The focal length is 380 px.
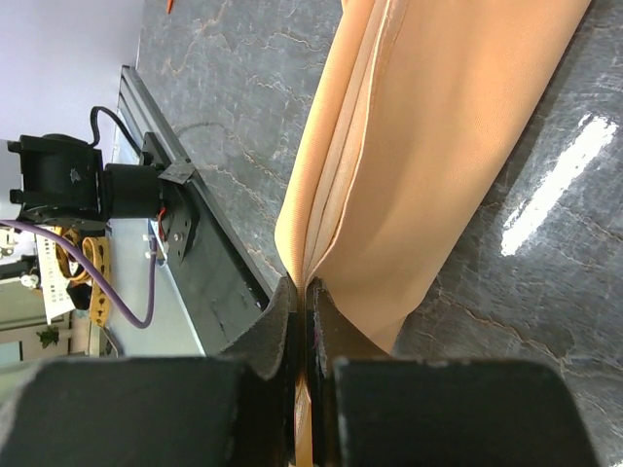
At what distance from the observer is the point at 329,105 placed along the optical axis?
0.430ft

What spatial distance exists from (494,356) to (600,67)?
110mm

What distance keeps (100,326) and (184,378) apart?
905mm

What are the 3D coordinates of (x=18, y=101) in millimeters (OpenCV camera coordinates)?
(-456, -208, 590)

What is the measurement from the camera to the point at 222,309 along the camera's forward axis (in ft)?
1.151

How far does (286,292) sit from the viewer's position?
0.410ft

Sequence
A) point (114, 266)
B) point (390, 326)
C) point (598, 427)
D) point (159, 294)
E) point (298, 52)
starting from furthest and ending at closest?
1. point (114, 266)
2. point (159, 294)
3. point (298, 52)
4. point (390, 326)
5. point (598, 427)

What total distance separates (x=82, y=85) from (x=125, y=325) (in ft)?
1.366

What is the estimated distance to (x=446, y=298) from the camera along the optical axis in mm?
169

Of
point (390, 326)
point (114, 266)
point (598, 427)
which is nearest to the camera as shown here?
point (598, 427)

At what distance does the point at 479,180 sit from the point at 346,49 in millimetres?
68

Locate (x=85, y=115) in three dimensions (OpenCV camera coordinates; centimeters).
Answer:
(-38.8, -20.6, 65.2)

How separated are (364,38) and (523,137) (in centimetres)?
6.9

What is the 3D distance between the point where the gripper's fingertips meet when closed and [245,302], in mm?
181

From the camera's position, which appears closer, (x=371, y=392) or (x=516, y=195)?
(x=371, y=392)

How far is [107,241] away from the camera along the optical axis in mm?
752

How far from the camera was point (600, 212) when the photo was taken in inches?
4.85

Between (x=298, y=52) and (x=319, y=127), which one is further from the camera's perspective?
(x=298, y=52)

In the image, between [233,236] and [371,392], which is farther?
[233,236]

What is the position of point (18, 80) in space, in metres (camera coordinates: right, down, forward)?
(-0.443, -0.235, 0.573)

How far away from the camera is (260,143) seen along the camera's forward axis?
0.290 metres

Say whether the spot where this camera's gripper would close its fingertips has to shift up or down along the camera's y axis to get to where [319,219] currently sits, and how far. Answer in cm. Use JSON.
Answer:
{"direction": "up", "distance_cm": 2.6}

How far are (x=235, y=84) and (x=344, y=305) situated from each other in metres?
0.239

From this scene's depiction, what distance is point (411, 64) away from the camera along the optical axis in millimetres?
135

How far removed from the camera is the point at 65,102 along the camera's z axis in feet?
2.050

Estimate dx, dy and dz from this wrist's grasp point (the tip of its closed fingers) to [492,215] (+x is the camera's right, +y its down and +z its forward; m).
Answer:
(0.075, -0.028, 0.002)

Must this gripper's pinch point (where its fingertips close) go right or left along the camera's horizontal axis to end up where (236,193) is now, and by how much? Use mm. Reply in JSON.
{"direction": "left", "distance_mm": 61}
